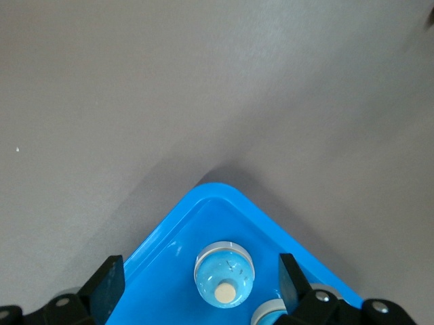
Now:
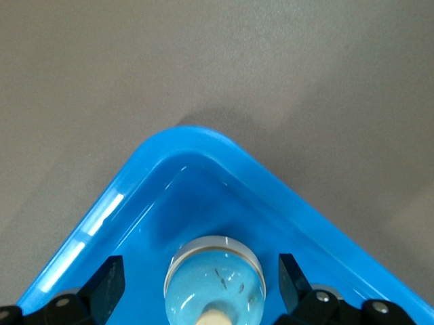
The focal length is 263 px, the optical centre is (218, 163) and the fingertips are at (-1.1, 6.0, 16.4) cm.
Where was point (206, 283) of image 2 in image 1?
[220, 269]
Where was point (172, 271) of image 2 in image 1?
[200, 262]
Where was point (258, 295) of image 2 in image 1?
[250, 276]
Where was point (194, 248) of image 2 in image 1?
[213, 248]
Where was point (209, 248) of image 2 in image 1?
[222, 249]
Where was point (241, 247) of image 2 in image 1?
[239, 248]
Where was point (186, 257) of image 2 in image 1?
[208, 254]
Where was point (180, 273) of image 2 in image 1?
[204, 263]
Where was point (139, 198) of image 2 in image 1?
[182, 221]
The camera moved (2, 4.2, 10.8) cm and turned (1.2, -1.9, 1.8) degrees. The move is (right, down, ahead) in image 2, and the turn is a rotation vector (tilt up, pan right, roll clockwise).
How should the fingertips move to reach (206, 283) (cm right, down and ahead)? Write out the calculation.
In image 1: (220, 269)
Lens distortion: small
Without the rotation = (220, 269) rotated by (-1.2, 1.9, -1.8) degrees = (232, 275)
Shift in x = 232 - 206 = 26 px
Pixels from centre = 232 - 218 = 14 px
Depth = (focal length * move right - pixels from centre * move ahead) / shift = (263 * 2 - 14 * 10.8) / 26 = (526 - 151.2) / 26 = 374.8 / 26 = 14.4 cm
Right of the camera = (x - centre x) * depth / focal length = (206 - 218) * 14.4 / 263 = -0.7 cm
Down from the camera = (y - centre y) * depth / focal length = (283 - 163) * 14.4 / 263 = 6.6 cm
Offset = (right, down, depth) - fingertips = (-0.7, 6.6, 14.4) - (-1.1, 6.0, 16.4) = (0.4, 0.6, -2.0) cm
Would closing now pinch that exact spot? yes
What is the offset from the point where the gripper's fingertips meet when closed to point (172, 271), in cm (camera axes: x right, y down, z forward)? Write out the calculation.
In image 1: (200, 262)
Lens distortion: small
Without the rotation = (200, 262) rotated by (-1.2, 1.9, -1.8) degrees = (212, 269)
Shift in x = 212 - 172 = 40 px
Pixels from centre = 212 - 218 = -6 px
Depth = (focal length * move right - pixels from centre * move ahead) / shift = (263 * 2 - (-6) * 10.8) / 40 = (526 - (-64.8)) / 40 = 590.8 / 40 = 14.8 cm
Right of the camera = (x - centre x) * depth / focal length = (172 - 218) * 14.8 / 263 = -2.6 cm
Down from the camera = (y - centre y) * depth / focal length = (271 - 163) * 14.8 / 263 = 6.1 cm
Offset = (right, down, depth) - fingertips = (-2.6, 6.1, 14.8) - (-1.1, 6.0, 16.4) = (-1.5, 0.1, -1.6) cm
Would closing now pinch that exact spot? yes
